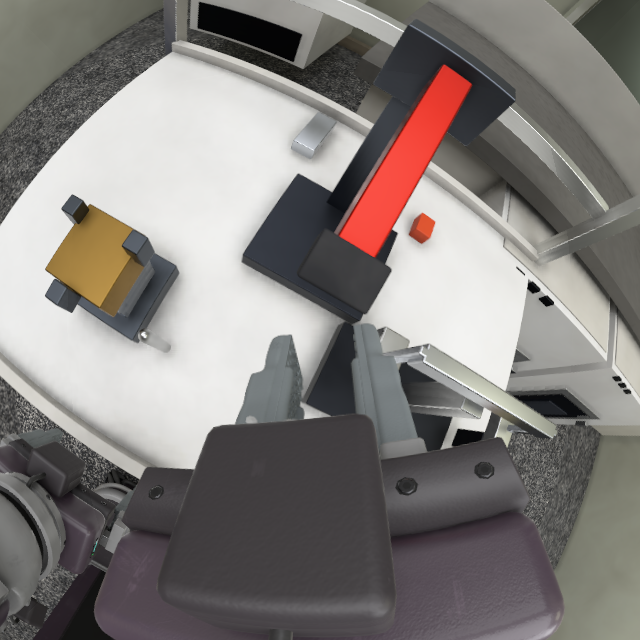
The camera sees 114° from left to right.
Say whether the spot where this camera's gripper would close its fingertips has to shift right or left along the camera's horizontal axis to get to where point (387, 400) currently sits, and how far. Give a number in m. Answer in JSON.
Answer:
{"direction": "right", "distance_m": 0.018}

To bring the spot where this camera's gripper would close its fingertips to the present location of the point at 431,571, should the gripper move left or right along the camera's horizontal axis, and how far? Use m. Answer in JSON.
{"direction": "right", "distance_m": 0.016}

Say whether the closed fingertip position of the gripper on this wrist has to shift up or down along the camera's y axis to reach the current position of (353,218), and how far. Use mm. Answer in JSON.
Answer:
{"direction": "up", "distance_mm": 74}

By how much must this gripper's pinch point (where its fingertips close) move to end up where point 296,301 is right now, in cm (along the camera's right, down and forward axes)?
(-3.6, -4.2, 28.4)

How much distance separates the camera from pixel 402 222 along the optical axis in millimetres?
520

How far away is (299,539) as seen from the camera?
3.4cm

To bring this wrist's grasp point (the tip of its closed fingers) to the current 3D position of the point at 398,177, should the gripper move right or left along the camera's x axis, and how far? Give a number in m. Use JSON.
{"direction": "right", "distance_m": 0.043}

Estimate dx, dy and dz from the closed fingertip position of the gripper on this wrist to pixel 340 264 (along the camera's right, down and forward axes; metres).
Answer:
(0.007, -0.046, 0.011)

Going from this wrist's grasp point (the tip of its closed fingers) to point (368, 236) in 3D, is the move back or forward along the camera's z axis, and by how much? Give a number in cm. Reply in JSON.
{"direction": "forward", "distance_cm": 2.1}

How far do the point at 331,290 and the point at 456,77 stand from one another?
6.90 inches

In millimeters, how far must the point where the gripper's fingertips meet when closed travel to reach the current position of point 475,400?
165

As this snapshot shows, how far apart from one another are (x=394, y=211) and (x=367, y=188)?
2.1cm

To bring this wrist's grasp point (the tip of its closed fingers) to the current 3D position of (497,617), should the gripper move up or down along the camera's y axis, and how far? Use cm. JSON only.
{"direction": "down", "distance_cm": 3.1}

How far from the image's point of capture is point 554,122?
0.717 metres

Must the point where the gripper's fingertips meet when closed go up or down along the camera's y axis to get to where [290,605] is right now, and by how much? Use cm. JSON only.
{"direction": "down", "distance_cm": 1.6}

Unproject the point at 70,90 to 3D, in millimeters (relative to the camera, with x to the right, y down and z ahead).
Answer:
(-1519, -1397, 1173)

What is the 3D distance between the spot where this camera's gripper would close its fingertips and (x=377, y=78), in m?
0.232

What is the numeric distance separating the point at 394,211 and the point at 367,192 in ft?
0.063

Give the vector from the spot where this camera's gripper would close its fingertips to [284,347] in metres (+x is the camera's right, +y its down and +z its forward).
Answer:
(-0.019, -0.004, -0.016)

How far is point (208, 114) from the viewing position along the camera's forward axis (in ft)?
1.505
